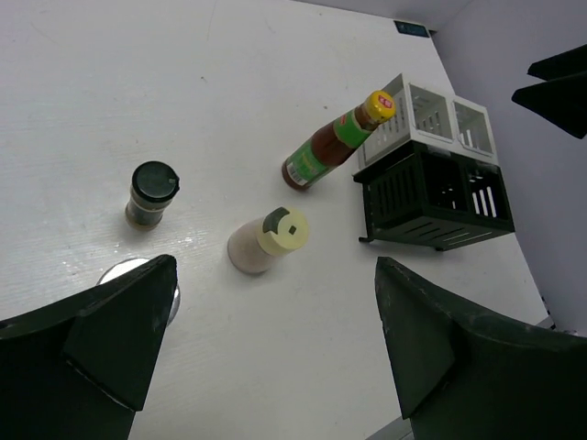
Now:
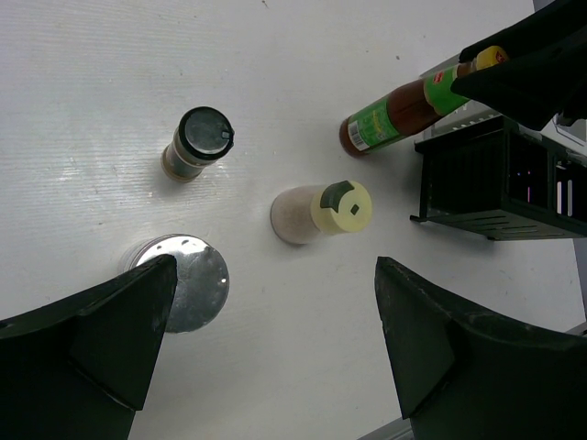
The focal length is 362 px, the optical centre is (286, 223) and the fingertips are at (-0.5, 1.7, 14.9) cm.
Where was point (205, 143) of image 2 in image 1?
[155, 189]
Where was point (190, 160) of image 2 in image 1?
[146, 207]
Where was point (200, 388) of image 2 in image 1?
[179, 417]
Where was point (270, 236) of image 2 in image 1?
[229, 270]
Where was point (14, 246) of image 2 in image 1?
out of view
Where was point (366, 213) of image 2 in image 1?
[303, 232]
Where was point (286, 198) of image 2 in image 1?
[239, 234]
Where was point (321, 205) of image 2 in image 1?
[263, 231]
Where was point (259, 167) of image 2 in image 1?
[213, 211]
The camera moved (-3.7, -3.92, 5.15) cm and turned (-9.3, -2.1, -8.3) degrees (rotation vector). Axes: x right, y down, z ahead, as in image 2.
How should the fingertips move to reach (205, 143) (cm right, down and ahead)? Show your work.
Same point in image 1: (155, 189)
Lens distortion: small
Corrected for the turn = (155, 189) rotated by (9.3, 2.1, 8.3) degrees = (176, 111)
Parallax in y = 111 - 143 = -32 px
Pixels from centre = 111 - 223 = -112 px
Depth = (focal length × move down - pixels from centre × move ahead) / parallax = (362 × (-3.92) - (-112) × 5.15) / (-32) = (-1419.04 - (-576.8)) / (-32) = -842.24 / (-32) = 26.3 cm
Right of the camera = (x - centre x) × depth / focal length = (205 - 286) × 26.3 / 362 = -5.9 cm
Down from the camera = (y - centre y) × depth / focal length = (143 - 223) × 26.3 / 362 = -5.8 cm
Offset = (right, down, depth) - fingertips = (-5.9, -5.8, 26.3) - (-0.5, 1.7, 14.9) = (-5.4, -7.5, 11.4) cm
Would the fingertips close on that exact spot? no
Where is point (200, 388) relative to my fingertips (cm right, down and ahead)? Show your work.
Same point in image 1: (179, 417)
Lens distortion: small
Corrected for the turn = (179, 417) rotated by (9.3, 2.1, 8.3) degrees = (179, 331)
Parallax in y = 331 - 388 = -57 px
Pixels from centre = 331 - 223 = 108 px
Depth = (focal length × move down - pixels from centre × move ahead) / parallax = (362 × (-3.92) - 108 × 5.15) / (-57) = (-1419.04 - 556.2) / (-57) = -1975.24 / (-57) = 34.7 cm
Right of the camera ≈ -8.4 cm
Down from the camera ≈ 16.0 cm
Offset = (right, down, depth) - fingertips = (-8.4, 16.0, 34.7) - (-0.5, 1.7, 14.9) = (-7.9, 14.3, 19.8) cm
Would the fingertips close on that exact spot? no
